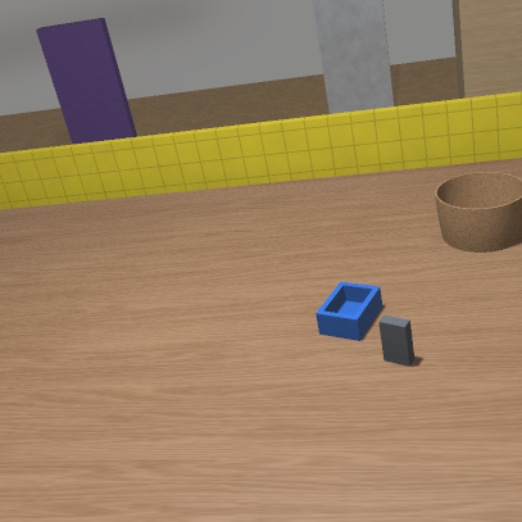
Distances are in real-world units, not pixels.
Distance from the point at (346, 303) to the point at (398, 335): 14.7 cm
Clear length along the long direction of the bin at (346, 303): 6.1 cm
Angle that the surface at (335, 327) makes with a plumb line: 0°
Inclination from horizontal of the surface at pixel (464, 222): 87°
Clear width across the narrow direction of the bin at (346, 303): 4.1 cm
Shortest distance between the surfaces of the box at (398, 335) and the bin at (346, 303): 4.5 cm
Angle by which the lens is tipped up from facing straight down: 62°
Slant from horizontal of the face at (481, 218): 88°
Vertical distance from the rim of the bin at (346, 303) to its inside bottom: 2.4 cm
